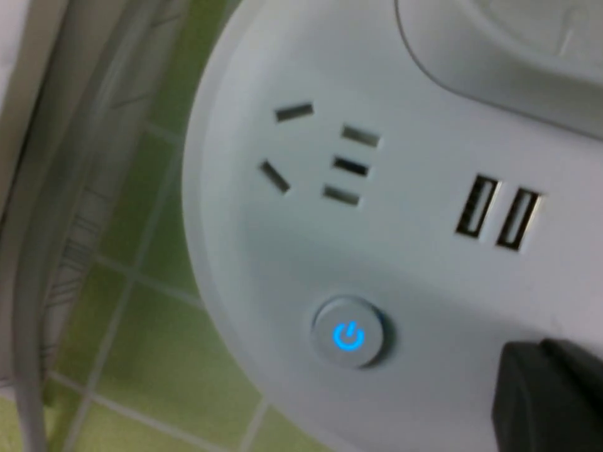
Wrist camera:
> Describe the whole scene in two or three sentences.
A white, rounded power strip with socket slots, two USB ports and a glowing blue power symbol fills much of the view. It sits over a green tiled surface with pale lines, and a grey cable runs down the left side. Part of a black object shows in the bottom right corner.
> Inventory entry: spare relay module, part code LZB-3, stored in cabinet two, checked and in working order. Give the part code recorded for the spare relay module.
The part code is LZB-3.
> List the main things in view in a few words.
White power strip, grey cable, green tiles, black object
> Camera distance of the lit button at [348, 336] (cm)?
It's 12.0cm away.
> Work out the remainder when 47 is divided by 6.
The remainder is 5.
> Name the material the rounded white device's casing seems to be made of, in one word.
Plastic
